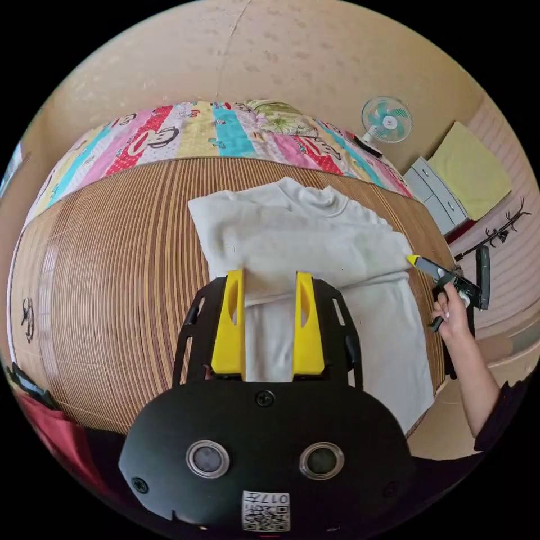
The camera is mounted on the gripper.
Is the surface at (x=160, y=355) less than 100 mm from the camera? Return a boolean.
false
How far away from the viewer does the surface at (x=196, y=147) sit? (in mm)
347 mm
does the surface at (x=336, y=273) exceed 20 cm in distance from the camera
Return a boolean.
true
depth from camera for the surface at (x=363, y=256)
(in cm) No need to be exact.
28 cm
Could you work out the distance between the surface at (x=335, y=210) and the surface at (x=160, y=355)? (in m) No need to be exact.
0.45 m
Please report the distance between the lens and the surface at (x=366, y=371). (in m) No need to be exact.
0.22 m
